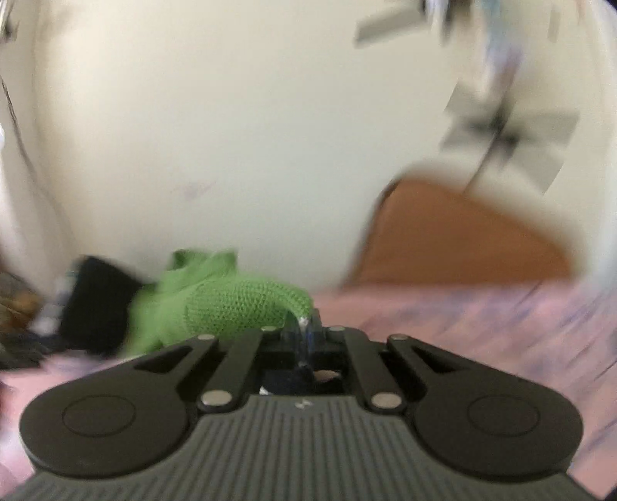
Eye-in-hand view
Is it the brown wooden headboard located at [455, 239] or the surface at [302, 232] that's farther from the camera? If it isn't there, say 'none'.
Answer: The surface at [302, 232].
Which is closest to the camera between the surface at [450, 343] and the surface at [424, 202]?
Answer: The surface at [450, 343].
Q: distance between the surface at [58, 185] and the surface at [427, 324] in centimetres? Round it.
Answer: 107 cm.
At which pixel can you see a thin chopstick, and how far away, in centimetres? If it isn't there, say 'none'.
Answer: none
